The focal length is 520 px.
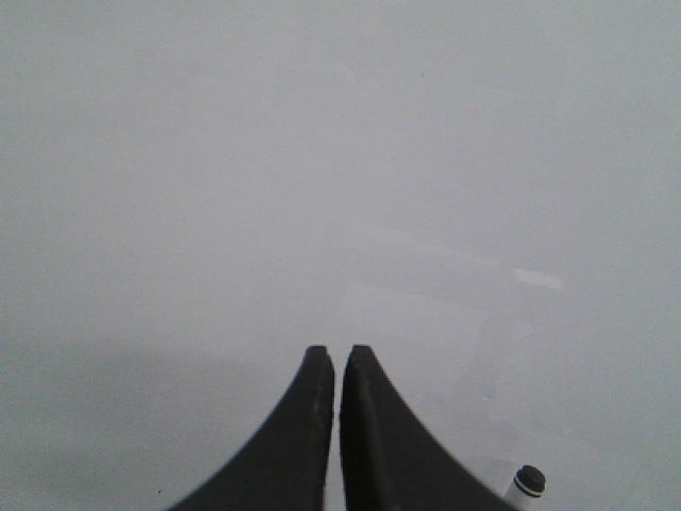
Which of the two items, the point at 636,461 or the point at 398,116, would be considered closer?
the point at 398,116

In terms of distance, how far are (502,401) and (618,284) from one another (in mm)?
87

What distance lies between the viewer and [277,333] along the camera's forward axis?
0.277 metres

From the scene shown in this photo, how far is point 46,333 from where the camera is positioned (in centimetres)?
27.4

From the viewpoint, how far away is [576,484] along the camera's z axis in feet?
0.999

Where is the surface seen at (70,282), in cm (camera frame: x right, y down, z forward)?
(-13.6, 2.4, 26.7)

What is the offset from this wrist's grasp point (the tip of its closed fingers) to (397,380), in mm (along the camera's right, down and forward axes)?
(31, 47, 170)

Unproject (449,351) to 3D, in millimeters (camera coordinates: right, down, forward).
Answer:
(58, 63, 282)

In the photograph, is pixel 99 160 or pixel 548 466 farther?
pixel 548 466

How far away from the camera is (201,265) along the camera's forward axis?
0.873 ft

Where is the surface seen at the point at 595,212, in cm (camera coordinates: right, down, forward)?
(12.6, -1.1, 26.3)

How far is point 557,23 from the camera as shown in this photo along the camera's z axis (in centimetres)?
25.0

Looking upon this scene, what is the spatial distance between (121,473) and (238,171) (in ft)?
0.609

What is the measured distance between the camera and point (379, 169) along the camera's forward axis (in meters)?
0.255

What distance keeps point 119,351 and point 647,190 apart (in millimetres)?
280

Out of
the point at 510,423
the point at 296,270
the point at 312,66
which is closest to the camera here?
the point at 312,66

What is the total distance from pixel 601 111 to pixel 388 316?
0.477ft

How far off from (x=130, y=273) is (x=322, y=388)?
20.3cm

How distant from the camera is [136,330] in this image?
0.901 ft

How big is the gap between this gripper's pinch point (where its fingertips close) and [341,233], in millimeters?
150

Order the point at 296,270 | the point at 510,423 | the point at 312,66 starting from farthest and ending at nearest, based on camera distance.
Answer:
the point at 510,423 → the point at 296,270 → the point at 312,66

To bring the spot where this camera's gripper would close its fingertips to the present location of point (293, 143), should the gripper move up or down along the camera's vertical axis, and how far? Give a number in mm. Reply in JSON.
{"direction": "up", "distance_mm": 77}

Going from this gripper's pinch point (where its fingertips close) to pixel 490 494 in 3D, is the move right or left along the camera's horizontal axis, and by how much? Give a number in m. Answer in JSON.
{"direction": "right", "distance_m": 0.019}

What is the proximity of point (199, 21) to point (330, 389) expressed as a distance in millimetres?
201

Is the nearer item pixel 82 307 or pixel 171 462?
pixel 82 307

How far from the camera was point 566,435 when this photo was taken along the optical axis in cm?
29.7

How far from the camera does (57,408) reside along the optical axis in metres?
0.286
